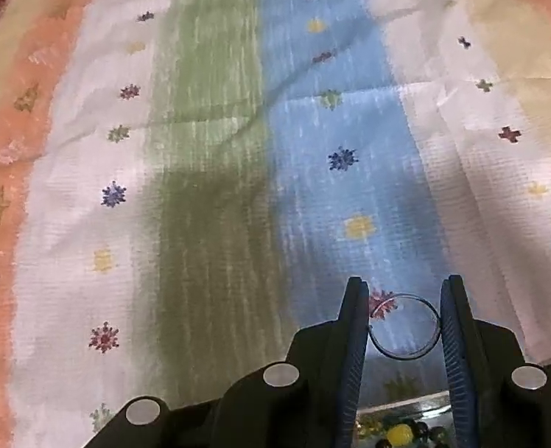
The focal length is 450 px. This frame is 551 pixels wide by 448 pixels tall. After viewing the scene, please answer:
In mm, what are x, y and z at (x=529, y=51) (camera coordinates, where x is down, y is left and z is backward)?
(-172, -245, -374)

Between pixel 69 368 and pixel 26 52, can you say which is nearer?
pixel 69 368

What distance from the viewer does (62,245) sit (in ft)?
1.080

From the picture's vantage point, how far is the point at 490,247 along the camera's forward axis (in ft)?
0.945

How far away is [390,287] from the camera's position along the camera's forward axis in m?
0.288

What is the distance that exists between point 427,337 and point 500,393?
0.689ft

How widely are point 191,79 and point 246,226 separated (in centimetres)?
16.5

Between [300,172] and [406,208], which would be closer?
[406,208]

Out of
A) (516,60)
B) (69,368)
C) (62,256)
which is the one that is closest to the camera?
(69,368)

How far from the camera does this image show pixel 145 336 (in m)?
0.287

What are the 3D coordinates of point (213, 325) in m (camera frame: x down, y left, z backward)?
(0.064, 0.042, -0.287)

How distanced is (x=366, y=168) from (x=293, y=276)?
0.101 m

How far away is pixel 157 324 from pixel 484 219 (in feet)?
0.783

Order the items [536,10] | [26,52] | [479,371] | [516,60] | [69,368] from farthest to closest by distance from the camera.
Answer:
[26,52] > [536,10] > [516,60] > [69,368] > [479,371]

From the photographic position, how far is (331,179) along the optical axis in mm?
334

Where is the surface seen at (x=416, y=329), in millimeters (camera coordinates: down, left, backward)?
(68, -86, -272)

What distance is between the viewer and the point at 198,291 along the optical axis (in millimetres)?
300

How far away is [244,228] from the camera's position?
12.67 inches

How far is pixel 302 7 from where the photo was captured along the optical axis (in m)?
0.438

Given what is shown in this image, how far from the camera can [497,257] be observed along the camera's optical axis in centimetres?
28.3

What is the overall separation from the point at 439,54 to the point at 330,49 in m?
0.103

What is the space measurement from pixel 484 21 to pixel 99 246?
0.420 metres

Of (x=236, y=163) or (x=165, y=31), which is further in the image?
(x=165, y=31)
